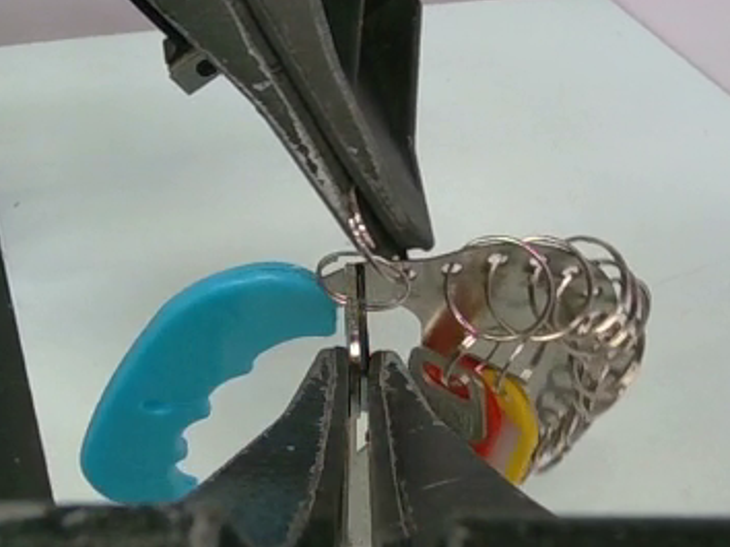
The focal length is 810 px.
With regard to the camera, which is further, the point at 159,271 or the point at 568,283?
the point at 159,271

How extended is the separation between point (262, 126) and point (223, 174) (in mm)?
73

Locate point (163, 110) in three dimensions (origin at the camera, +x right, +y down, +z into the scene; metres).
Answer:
(-0.168, -0.136, 0.674)

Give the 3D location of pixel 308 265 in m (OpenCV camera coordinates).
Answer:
(-0.040, -0.006, 0.565)

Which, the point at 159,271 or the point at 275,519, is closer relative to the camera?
the point at 275,519

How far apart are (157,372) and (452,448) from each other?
0.11m

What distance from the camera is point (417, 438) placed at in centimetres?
9.9

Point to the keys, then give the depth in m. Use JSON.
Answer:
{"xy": [547, 327], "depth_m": 0.174}

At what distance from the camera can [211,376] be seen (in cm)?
19.2

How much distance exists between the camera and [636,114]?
764 millimetres

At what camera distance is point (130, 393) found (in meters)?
0.19

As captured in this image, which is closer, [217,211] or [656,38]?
[217,211]

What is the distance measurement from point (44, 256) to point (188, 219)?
4.00 inches

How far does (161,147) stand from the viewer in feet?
2.09

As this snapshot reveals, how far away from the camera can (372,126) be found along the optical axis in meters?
0.18

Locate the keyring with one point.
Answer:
(361, 316)

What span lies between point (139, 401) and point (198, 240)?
0.38 m

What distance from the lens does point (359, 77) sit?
0.19 meters

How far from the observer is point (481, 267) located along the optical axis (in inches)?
6.66
